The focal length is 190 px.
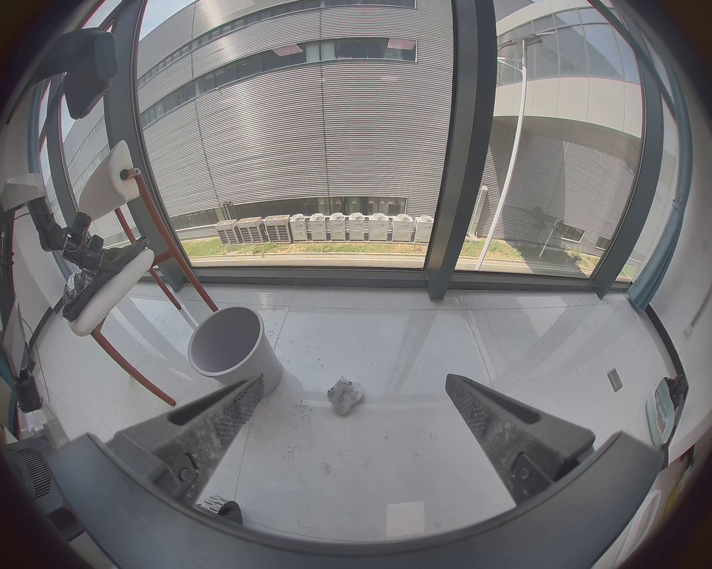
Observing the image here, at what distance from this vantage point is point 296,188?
724 mm

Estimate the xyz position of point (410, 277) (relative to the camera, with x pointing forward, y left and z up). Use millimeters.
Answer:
(907, -266, 38)

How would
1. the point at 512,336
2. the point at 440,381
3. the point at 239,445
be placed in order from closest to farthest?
1. the point at 239,445
2. the point at 440,381
3. the point at 512,336

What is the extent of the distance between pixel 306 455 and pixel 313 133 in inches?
41.00

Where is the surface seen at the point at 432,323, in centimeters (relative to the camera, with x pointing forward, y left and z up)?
(76.7, -32.4, -16.0)

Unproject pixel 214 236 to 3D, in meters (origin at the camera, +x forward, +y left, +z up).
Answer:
(0.876, 0.754, 0.261)

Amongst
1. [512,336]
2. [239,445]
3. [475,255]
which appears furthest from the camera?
[475,255]

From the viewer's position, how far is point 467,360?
2.062ft

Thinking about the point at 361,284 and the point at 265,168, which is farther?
the point at 361,284

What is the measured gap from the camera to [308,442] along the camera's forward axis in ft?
1.461

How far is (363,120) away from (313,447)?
41.47 inches

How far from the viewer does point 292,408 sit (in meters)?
0.521

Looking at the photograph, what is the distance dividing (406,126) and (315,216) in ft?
1.681

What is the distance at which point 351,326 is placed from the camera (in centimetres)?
76.5

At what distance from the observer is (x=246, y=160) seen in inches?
25.08

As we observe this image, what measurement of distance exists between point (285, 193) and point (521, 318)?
1.242m

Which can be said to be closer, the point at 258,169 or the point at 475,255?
the point at 258,169

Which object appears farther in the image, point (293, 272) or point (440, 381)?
point (293, 272)

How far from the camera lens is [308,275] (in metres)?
0.923

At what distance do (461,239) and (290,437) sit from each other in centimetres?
87.1

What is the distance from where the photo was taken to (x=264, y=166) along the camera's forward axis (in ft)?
2.167

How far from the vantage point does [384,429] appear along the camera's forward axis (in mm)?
476

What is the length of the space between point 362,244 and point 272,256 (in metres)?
0.476
